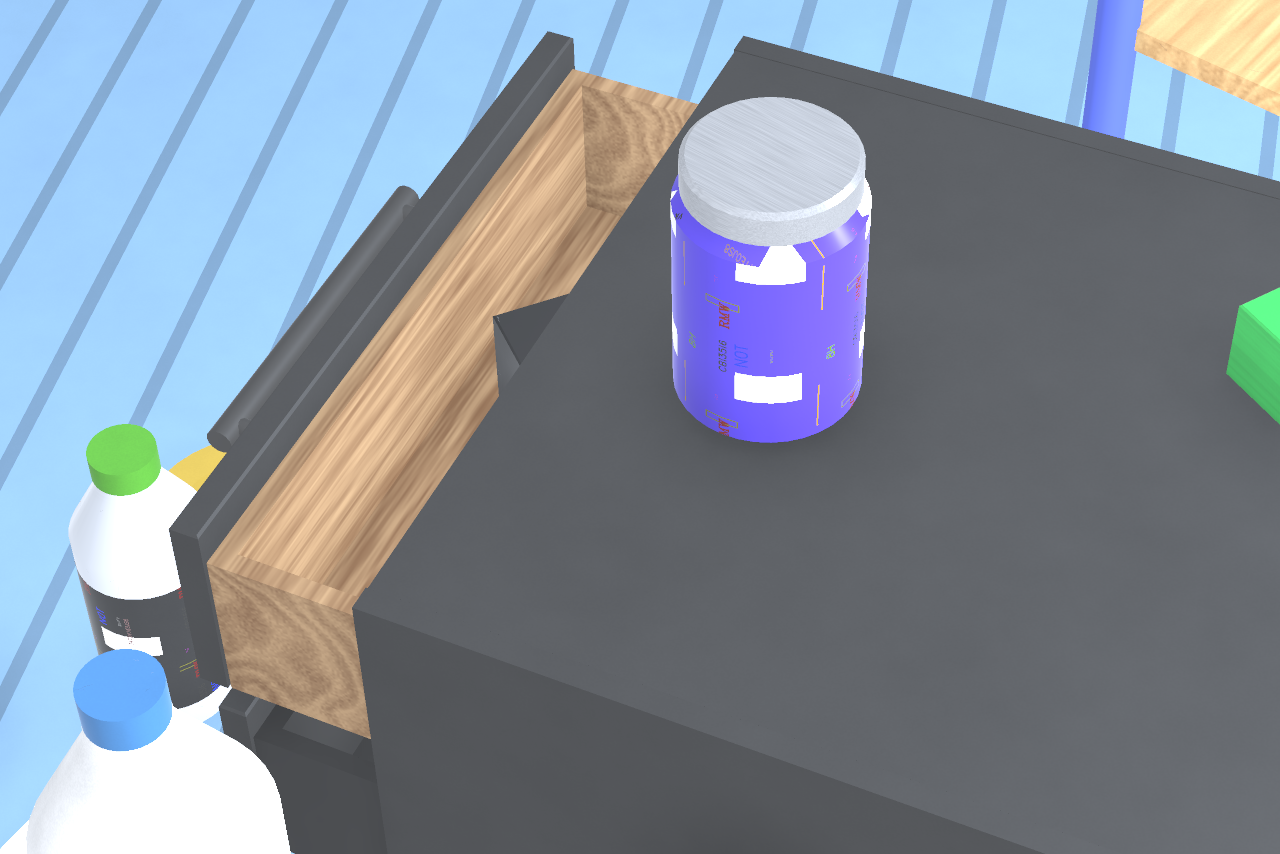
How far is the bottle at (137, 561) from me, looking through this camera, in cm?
120.0 cm
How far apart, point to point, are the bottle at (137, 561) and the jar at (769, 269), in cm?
40.1 cm
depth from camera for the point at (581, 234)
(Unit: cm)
119.9 cm
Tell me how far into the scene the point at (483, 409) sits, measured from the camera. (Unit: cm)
112.8 cm
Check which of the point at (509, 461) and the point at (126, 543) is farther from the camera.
the point at (126, 543)
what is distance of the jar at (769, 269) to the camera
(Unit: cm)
91.3 cm
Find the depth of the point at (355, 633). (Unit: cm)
97.4 cm
